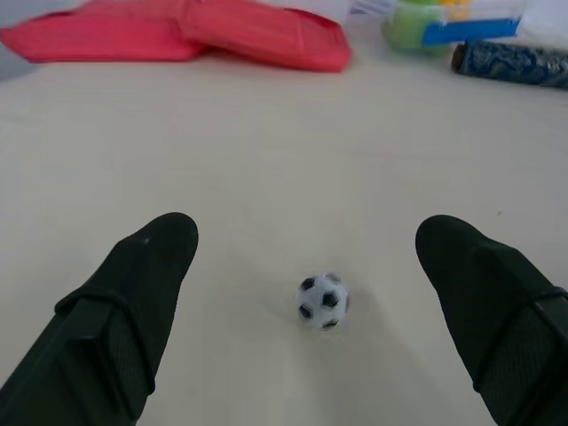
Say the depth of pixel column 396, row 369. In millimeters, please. Around 133 mm.
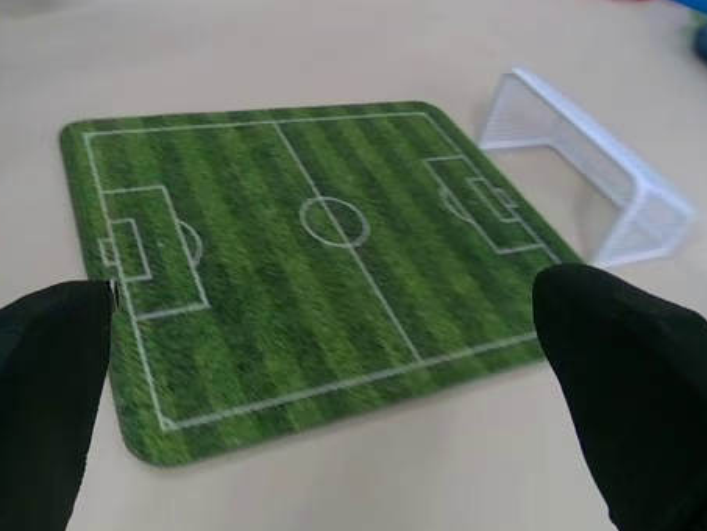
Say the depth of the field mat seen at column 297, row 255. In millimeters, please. Around 280 mm.
